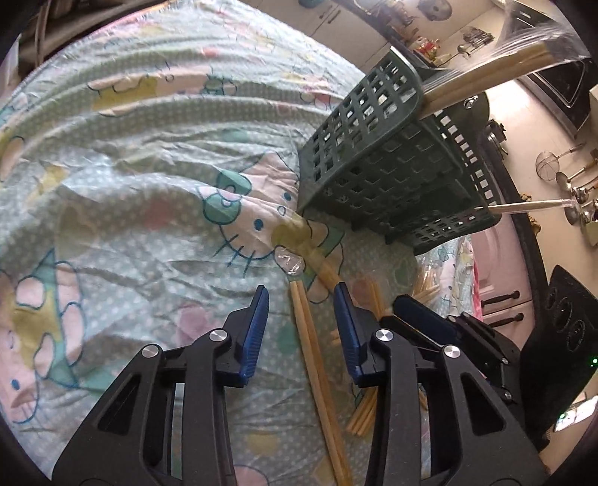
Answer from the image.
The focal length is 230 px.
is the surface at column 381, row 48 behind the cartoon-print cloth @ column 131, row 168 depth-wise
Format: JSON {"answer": true}
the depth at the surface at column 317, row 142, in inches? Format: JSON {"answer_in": 6.7}
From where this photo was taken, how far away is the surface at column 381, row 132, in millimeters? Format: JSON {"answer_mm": 107}
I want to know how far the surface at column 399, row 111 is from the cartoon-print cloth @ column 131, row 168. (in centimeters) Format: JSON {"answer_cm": 15.3}
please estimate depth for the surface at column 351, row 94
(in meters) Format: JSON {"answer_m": 0.141}
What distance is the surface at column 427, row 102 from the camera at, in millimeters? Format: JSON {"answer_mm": 84}
